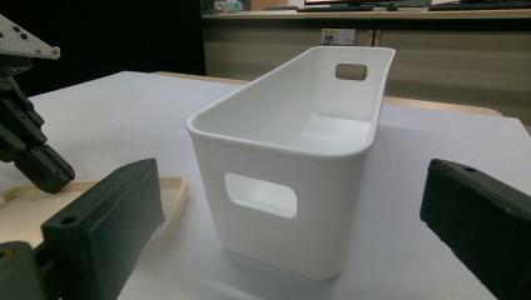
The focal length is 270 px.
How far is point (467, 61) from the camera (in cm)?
124.1
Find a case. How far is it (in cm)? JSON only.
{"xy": [169, 193], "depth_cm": 25.1}
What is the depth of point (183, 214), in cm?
22.5
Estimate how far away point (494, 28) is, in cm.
87.9
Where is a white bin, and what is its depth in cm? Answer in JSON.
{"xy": [326, 206], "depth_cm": 12.9}
